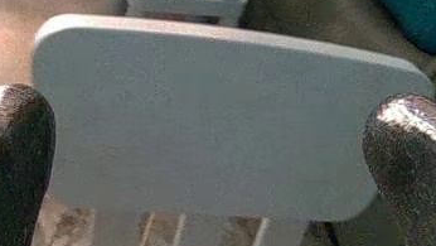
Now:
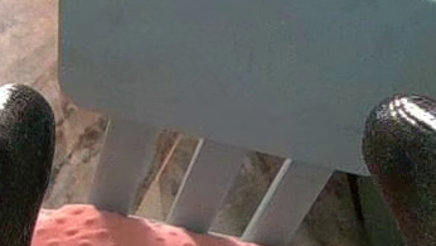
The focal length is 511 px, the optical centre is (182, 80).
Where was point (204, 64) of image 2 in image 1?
[177, 147]
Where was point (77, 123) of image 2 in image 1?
[51, 211]
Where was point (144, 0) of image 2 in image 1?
[114, 100]
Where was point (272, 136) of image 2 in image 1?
[248, 200]
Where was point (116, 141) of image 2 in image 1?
[104, 231]
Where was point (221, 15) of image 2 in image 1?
[185, 102]
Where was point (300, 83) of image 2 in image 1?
[265, 149]
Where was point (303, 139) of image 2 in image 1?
[276, 198]
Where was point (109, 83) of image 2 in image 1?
[91, 179]
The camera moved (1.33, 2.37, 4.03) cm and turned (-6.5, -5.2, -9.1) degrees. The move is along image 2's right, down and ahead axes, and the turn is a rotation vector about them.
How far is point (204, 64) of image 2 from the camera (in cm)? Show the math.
In image 1: (177, 147)
Lens distortion: small
With the camera's turn undone = (177, 147) rotated by (6.5, 5.2, 9.1) degrees = (217, 91)
Shift in y = 91 - 64 = 27 px
Pixels from centre = 91 - 80 = 11 px
Depth = (focal length × move down - pixels from centre × move ahead) / shift = (511 × 2.37 - 11 × 4.03) / 27 = (1211.07 - 44.33) / 27 = 1166.74 / 27 = 43.2 cm
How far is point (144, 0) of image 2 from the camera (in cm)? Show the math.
In image 1: (114, 100)
Lens distortion: small
With the camera's turn undone = (114, 100) rotated by (6.5, 5.2, 9.1) degrees = (163, 35)
Shift in y = 35 - 0 = 35 px
Pixels from centre = 35 - 80 = -45 px
Depth = (focal length × move down - pixels from centre × move ahead) / shift = (511 × 2.37 - (-45) × 4.03) / 35 = (1211.07 - (-181.35)) / 35 = 1392.42 / 35 = 39.8 cm
